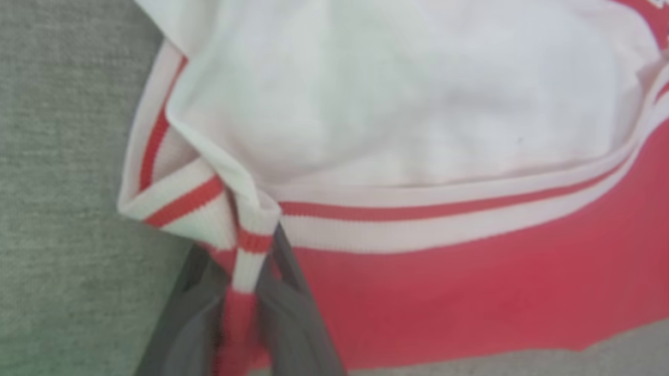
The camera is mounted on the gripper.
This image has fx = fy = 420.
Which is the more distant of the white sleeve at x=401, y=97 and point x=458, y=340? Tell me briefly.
I'd go with point x=458, y=340.

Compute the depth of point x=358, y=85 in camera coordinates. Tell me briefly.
About 94 millimeters from the camera.

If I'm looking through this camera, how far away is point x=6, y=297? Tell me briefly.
74 millimeters, roughly.

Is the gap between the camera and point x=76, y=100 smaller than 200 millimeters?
yes

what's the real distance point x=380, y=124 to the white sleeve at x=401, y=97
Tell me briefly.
Somewhere around 7 millimeters.

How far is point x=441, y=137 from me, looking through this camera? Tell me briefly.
Around 112 millimeters.

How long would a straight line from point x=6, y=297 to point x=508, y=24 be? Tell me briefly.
Looks like 128 millimeters.

